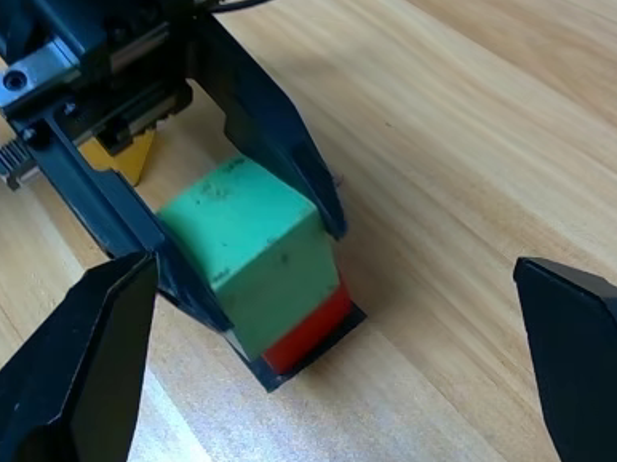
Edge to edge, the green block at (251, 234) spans 0.039 m.
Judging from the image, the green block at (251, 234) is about 0.057 m long.
